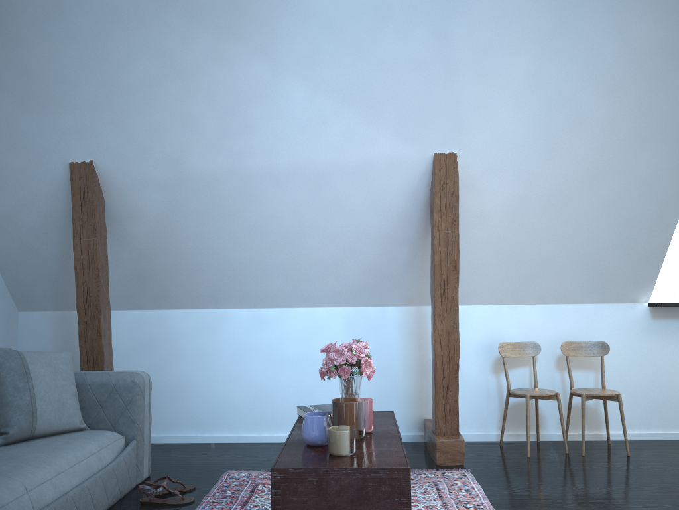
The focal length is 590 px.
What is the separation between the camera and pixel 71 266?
4.08 meters

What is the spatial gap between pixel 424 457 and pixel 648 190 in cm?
218

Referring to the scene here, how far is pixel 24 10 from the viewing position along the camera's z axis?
3.08 meters

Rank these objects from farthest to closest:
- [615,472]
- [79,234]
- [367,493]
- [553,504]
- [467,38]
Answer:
1. [79,234]
2. [615,472]
3. [467,38]
4. [553,504]
5. [367,493]

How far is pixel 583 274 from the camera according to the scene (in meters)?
4.04

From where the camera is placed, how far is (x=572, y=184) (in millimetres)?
3631

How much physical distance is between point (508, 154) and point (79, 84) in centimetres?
251

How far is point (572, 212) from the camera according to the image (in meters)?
3.75

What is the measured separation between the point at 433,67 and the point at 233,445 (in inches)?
111

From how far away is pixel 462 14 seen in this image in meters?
3.05

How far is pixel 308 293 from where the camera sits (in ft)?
13.7

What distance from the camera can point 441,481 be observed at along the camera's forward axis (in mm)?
3186

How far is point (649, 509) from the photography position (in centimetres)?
276

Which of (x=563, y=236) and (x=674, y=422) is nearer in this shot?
(x=563, y=236)

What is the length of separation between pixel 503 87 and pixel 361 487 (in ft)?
7.80

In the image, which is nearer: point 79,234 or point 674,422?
point 79,234

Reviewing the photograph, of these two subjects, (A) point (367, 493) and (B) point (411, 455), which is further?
(B) point (411, 455)

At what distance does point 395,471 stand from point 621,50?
260 cm

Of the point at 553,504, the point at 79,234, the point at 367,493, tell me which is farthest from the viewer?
the point at 79,234

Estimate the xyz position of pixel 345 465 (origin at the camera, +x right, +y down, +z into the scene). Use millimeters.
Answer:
(17, 649, 1819)

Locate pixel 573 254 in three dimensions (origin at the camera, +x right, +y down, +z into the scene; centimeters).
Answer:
(157, -1, 394)

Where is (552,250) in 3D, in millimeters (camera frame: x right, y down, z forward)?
(1423, -33, 3926)

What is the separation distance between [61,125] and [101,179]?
388 millimetres
